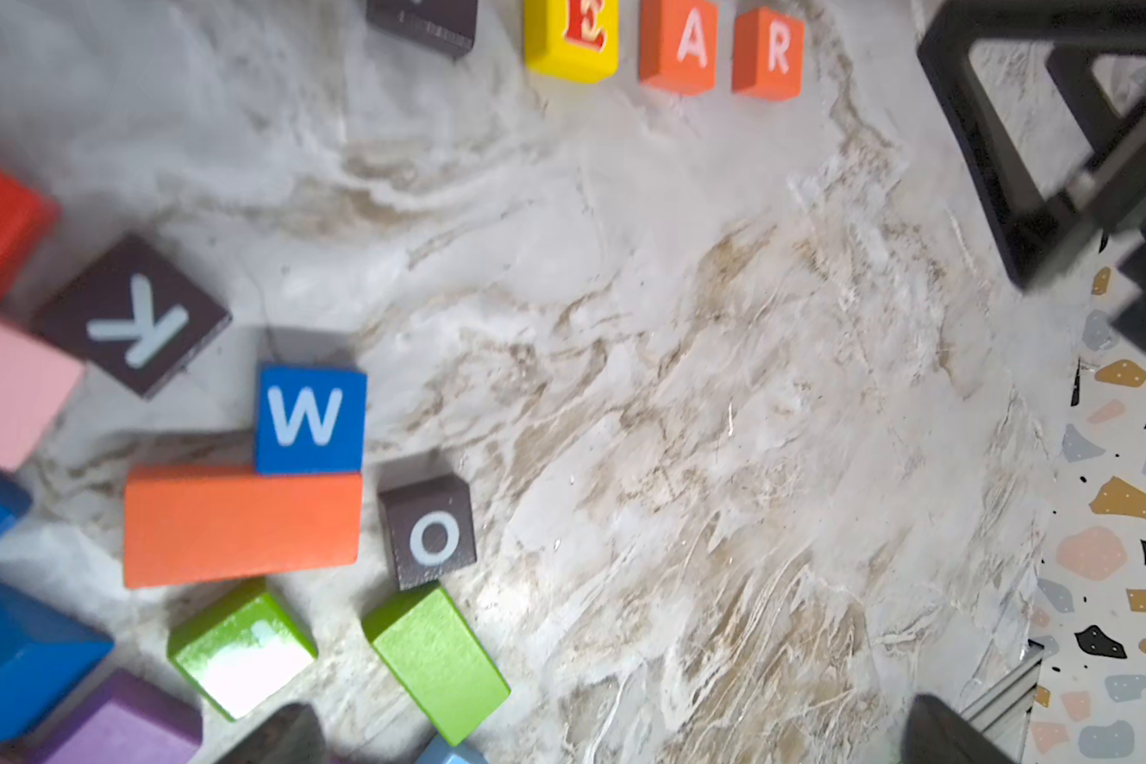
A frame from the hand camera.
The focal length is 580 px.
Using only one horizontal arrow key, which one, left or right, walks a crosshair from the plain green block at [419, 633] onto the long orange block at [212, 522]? left
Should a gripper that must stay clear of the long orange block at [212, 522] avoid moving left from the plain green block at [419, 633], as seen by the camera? yes
